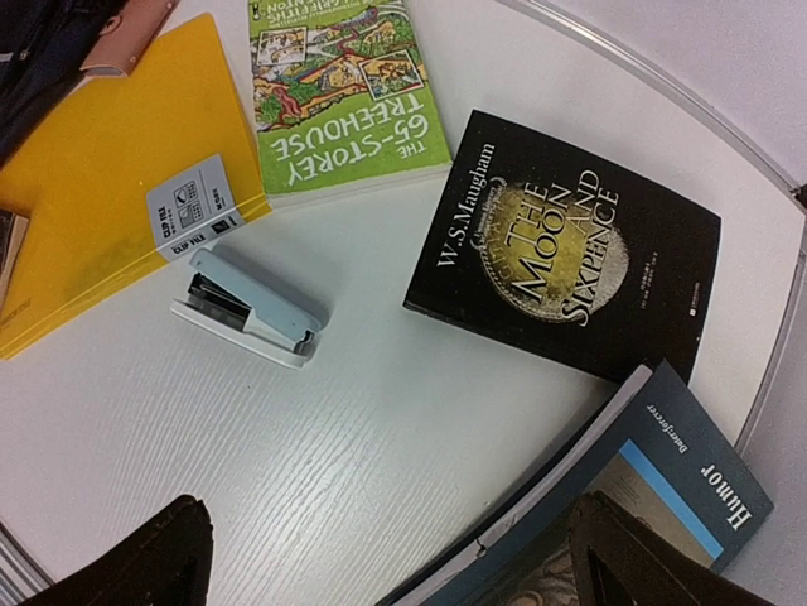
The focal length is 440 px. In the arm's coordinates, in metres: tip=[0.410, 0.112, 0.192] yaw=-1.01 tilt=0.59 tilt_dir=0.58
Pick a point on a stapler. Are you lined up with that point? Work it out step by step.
Stapler: pixel (249, 307)
Going straight down, the gripper lands at: (402, 416)
Offset right in the image ≈ -0.104 m
Offset up in the image ≈ 0.075 m
Image right, in the arm's axes = (cos(yaw), sin(yaw)) = (cos(-1.01), sin(-1.01)) = (0.532, -0.847)
Image up, in the arm's axes = (-sin(yaw), cos(yaw)) = (0.847, 0.532)
Move = offset right × image right + offset up × image up = -0.104 × (0.532, -0.847) + 0.075 × (0.847, 0.532) = (0.008, 0.128) m
Goal = tip + move = (0.410, 0.112) + (0.008, 0.128) = (0.418, 0.240) m
Length of the move = √(0.008² + 0.128²) = 0.128 m
Lined up (within 0.02 m)? 0.128 ≥ 0.02, so no
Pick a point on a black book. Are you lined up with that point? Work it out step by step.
Black book: pixel (561, 246)
Going straight down, the gripper lands at: (402, 416)
Offset right in the image ≈ 0.109 m
Offset up in the image ≈ 0.113 m
Image right, in the arm's axes = (cos(yaw), sin(yaw)) = (cos(-1.01), sin(-1.01)) = (0.532, -0.847)
Image up, in the arm's axes = (-sin(yaw), cos(yaw)) = (0.847, 0.532)
Move = offset right × image right + offset up × image up = 0.109 × (0.532, -0.847) + 0.113 × (0.847, 0.532) = (0.154, -0.032) m
Goal = tip + move = (0.410, 0.112) + (0.154, -0.032) = (0.564, 0.080) m
Length of the move = √(0.154² + (-0.032)²) = 0.157 m
Lined up (within 0.02 m)? 0.157 ≥ 0.02, so no
